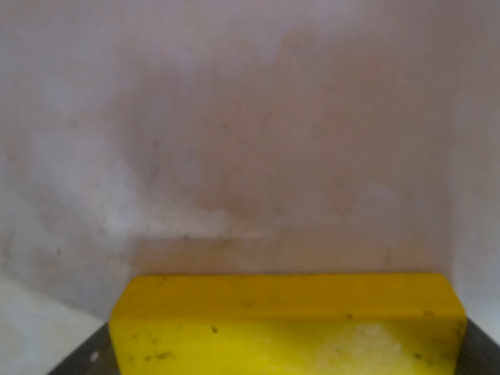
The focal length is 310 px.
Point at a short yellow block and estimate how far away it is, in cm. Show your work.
Pixel: (210, 337)
Edges: (111, 338), (463, 335)
Span in pixels = √((463 − 111)² + (338 − 335)²) = 352 px
Physical span ≈ 9.2 cm
Depth = focal length × physical span / span in pixels = 310 × 9.2 / 352 = 8.1 cm
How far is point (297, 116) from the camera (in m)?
0.075
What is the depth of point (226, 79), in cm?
7.2
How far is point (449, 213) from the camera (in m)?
0.085
